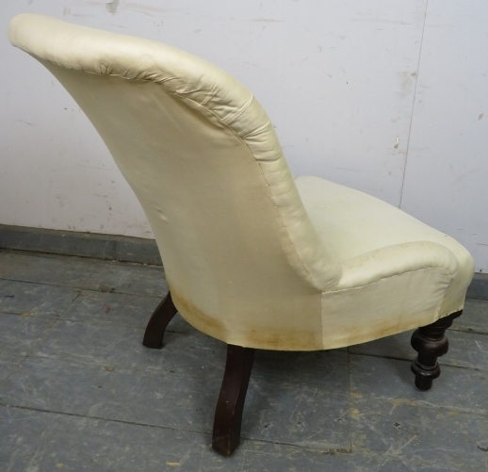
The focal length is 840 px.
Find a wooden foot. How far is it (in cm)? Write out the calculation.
Pixel: (232, 399)
Edges: (222, 455), (240, 347)
Apparent span = √((240 - 222)² + (455 - 347)²) = 109 px
Real span ≈ 23.2 cm
Distance from the camera = focal length × real span / apparent span = 840 × 23.2 / 109 = 178.8 cm
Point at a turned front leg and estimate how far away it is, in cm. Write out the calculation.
Pixel: (431, 349)
Edges: (418, 388), (442, 317)
Apparent span = √((442 - 418)² + (388 - 317)²) = 75 px
Real span ≈ 16.9 cm
Distance from the camera = focal length × real span / apparent span = 840 × 16.9 / 75 = 189.3 cm
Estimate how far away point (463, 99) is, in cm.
216.5
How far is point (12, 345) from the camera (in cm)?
211.8
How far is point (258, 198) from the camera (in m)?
1.49
